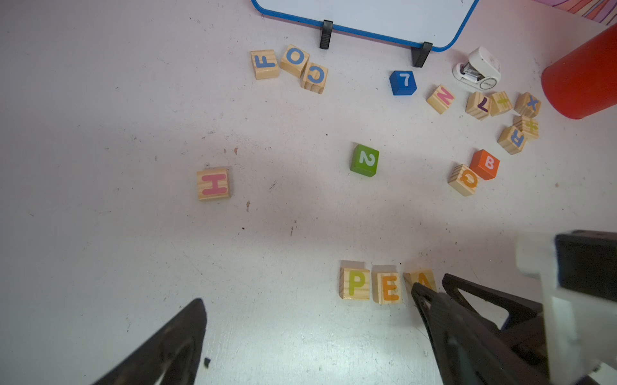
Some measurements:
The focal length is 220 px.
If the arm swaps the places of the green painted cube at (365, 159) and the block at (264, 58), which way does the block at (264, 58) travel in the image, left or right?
right
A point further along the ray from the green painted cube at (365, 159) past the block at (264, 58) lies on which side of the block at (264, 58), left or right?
left
